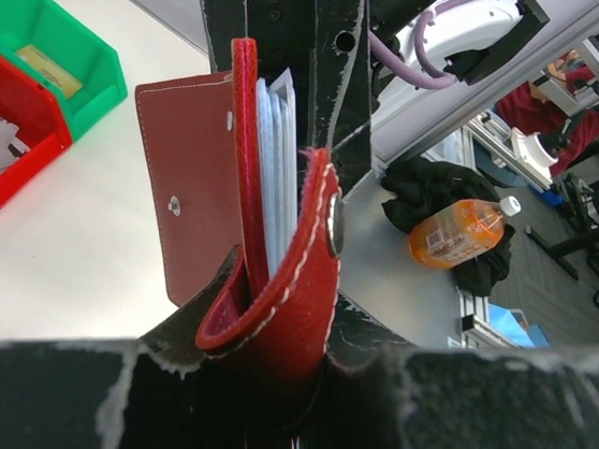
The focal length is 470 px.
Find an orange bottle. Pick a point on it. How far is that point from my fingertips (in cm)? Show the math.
Where the fingertips would meet: at (273, 250), depth ≈ 14.9 cm
Orange bottle: at (459, 233), depth ≈ 80.6 cm
Forward = object depth - fingertip depth = 80.6 - 14.9 = 65.7 cm
Right of the fingertips ≈ 31.6 cm
Down from the fingertips ≈ 5.3 cm
Total distance = √(forward² + right² + down²) = √(65.7² + 31.6² + 5.3²) = 73.1 cm
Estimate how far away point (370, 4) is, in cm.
26.8
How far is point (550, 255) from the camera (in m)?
3.35
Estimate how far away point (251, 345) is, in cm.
7.1
